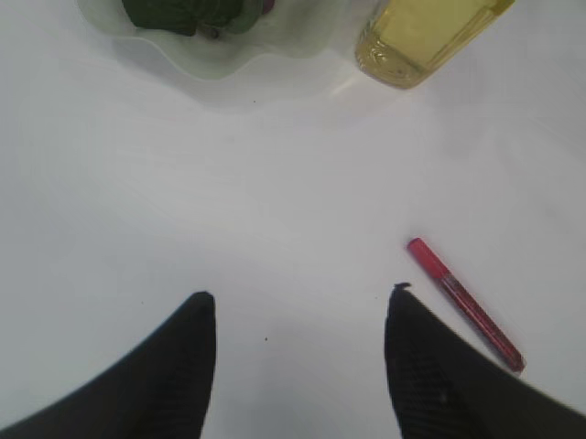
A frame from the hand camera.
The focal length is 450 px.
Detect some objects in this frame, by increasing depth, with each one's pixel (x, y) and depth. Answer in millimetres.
1. yellow glass bottle: [406, 41]; 312 mm
2. pale green bowl: [295, 28]; 333 mm
3. red pen: [431, 264]; 341 mm

